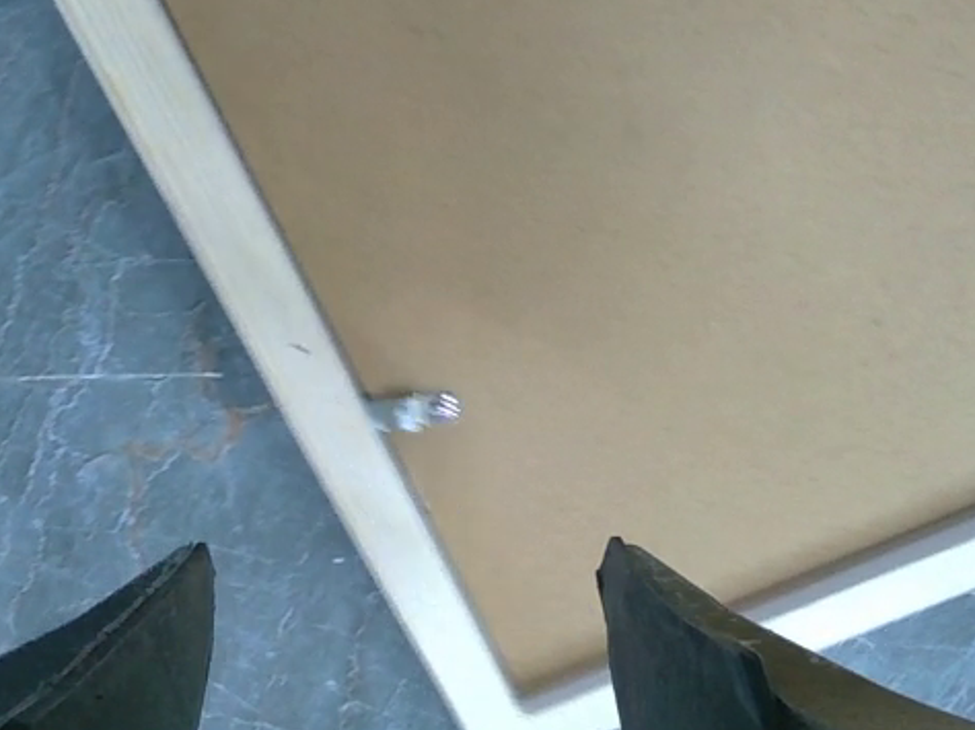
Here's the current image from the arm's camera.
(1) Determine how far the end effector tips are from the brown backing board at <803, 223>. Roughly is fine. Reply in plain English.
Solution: The separation between the fingertips and the brown backing board at <803, 223> measures 12cm.
